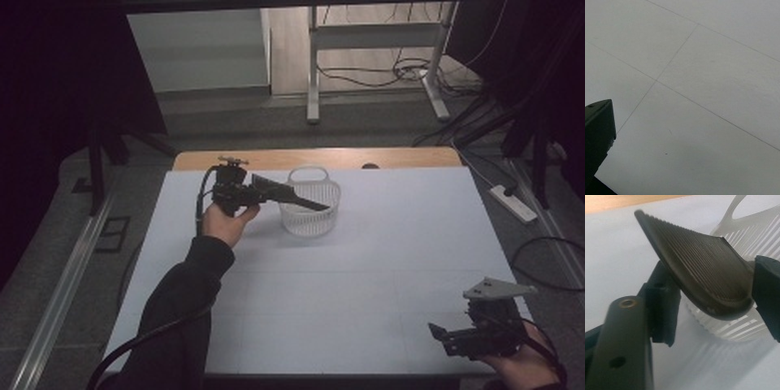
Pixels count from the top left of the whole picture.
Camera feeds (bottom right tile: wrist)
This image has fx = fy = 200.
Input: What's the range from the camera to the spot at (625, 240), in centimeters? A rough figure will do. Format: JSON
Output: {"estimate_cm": 23}
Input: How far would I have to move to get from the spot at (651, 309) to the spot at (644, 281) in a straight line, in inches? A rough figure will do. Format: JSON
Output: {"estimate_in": 5}
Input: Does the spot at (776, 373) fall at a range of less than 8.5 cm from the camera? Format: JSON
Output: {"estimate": false}
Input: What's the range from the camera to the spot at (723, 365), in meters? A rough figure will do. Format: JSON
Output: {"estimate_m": 0.19}
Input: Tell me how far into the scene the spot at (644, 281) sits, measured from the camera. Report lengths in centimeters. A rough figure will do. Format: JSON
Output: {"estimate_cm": 22}
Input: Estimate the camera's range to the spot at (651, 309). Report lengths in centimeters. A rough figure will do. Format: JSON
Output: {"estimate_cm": 8}
